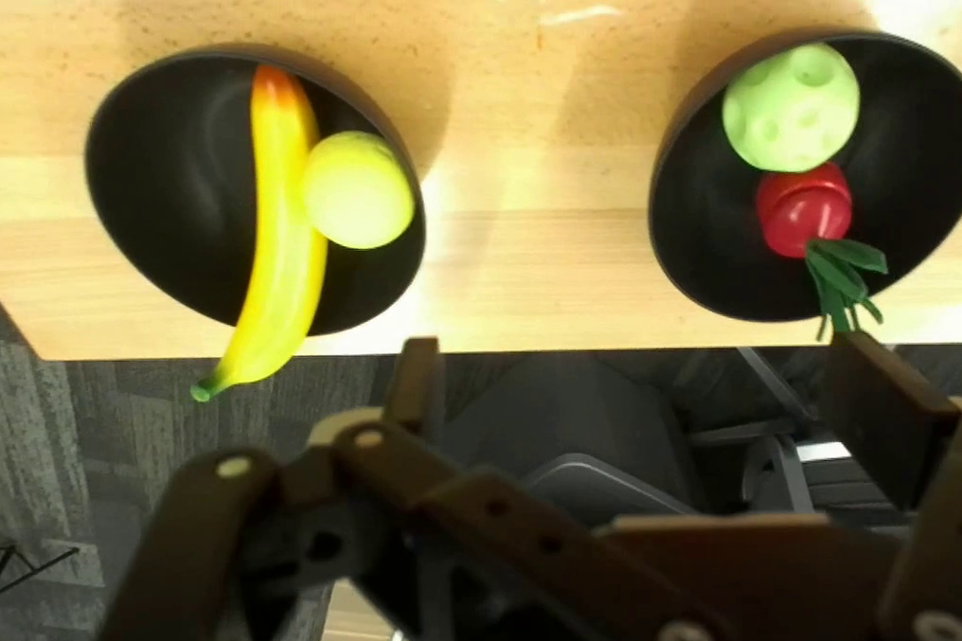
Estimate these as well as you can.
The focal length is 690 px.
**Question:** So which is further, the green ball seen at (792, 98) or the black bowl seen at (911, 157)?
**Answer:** the black bowl

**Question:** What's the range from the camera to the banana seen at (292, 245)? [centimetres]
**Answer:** 34.8 centimetres

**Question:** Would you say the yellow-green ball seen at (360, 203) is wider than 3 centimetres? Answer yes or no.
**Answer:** yes

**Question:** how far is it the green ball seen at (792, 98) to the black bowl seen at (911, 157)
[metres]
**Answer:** 0.107 metres

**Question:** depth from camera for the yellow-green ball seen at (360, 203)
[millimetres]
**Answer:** 331 millimetres

